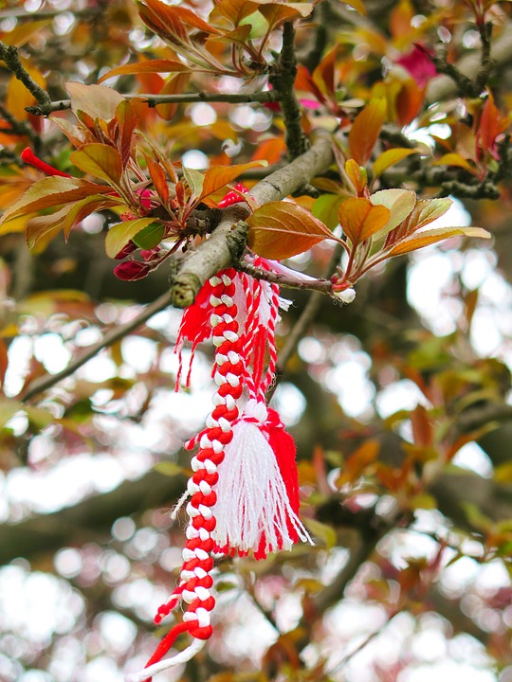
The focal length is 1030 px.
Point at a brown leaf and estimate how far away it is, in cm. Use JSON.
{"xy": [146, 68], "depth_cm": 38.6}
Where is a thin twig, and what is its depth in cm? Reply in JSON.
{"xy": [169, 99], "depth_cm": 40.3}
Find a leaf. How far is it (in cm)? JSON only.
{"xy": [435, 238], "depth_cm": 32.9}
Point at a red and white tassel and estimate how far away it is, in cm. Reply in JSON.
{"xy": [257, 490], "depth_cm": 34.8}
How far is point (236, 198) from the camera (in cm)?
35.2
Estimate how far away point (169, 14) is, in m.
0.376
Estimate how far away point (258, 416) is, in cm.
35.7
